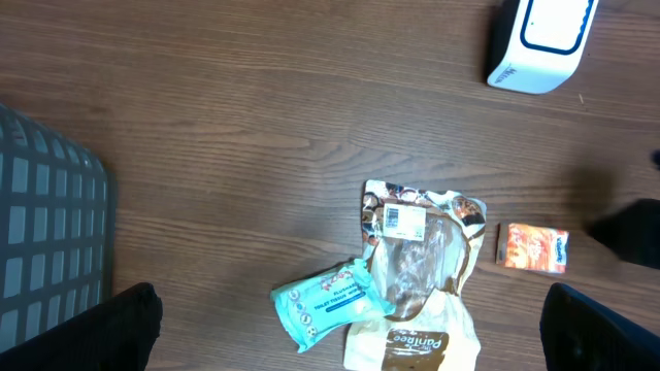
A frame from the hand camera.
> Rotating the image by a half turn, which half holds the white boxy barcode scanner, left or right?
left
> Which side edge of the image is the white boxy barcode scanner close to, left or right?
right
